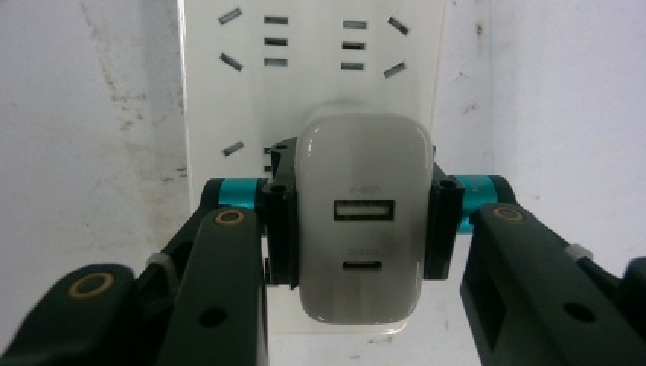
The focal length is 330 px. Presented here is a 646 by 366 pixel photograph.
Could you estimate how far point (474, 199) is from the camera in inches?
2.81

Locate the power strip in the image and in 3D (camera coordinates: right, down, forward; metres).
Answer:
(313, 69), at (-0.003, -0.037, 0.109)

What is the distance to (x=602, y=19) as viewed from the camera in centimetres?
13.8

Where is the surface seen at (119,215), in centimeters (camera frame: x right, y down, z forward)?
(-9.1, 1.5, 14.8)

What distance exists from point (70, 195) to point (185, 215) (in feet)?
0.163

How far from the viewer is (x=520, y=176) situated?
0.155 meters

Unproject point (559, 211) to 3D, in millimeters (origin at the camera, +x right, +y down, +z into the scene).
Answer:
(116, 14, 161)

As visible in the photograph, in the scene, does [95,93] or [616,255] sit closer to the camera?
[95,93]

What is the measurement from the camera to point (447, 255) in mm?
70

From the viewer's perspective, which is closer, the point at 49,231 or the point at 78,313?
the point at 78,313

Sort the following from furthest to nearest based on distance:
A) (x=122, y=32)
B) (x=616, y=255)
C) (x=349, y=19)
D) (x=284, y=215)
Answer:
1. (x=616, y=255)
2. (x=122, y=32)
3. (x=349, y=19)
4. (x=284, y=215)

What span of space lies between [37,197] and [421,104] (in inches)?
6.51

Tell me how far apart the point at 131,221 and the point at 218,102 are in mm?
79

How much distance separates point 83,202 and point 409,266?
5.79 inches

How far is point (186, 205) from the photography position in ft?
0.488

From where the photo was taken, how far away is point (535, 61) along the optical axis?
0.463ft

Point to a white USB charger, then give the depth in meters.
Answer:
[360,221], 0.063 meters

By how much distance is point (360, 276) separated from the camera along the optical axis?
0.217 feet

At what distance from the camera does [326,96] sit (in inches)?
4.39
